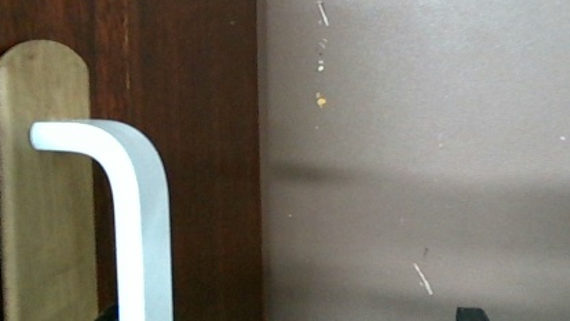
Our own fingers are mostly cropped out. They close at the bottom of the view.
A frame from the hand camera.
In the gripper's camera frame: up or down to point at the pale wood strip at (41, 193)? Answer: up
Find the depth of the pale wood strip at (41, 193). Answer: 143 millimetres
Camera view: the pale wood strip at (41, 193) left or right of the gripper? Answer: left
